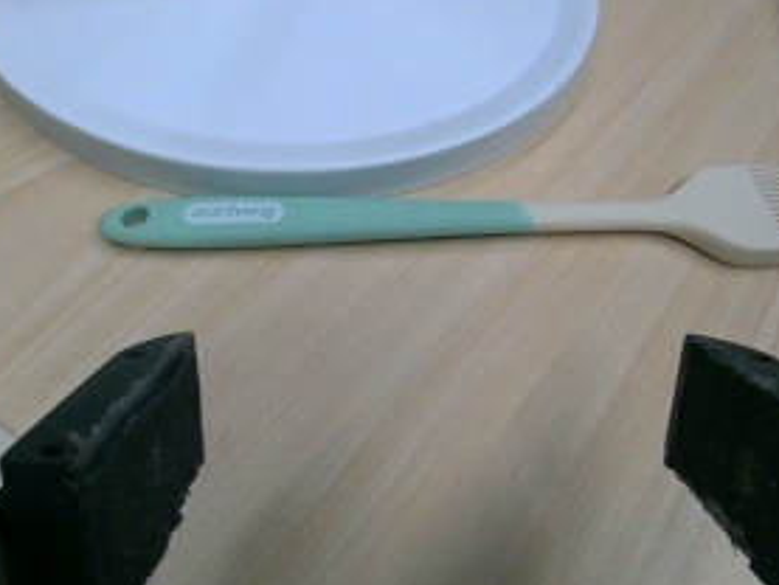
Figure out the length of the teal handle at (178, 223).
10.9 cm
